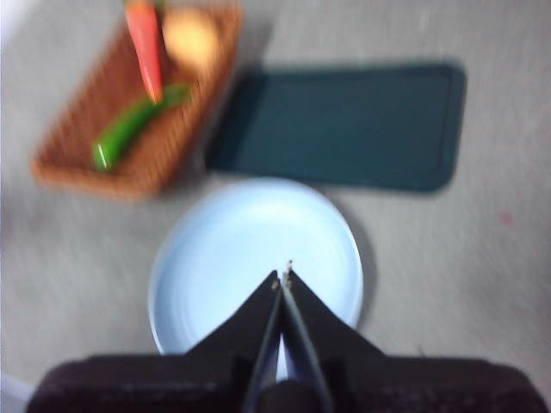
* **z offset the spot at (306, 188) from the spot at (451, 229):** 6.2 cm
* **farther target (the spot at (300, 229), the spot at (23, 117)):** The spot at (23, 117)
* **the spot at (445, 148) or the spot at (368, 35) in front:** The spot at (445, 148)
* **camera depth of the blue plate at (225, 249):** 39.8 cm
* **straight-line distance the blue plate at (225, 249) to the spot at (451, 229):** 21.5 cm
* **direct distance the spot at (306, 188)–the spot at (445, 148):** 13.6 cm
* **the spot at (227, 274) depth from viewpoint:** 38.4 cm
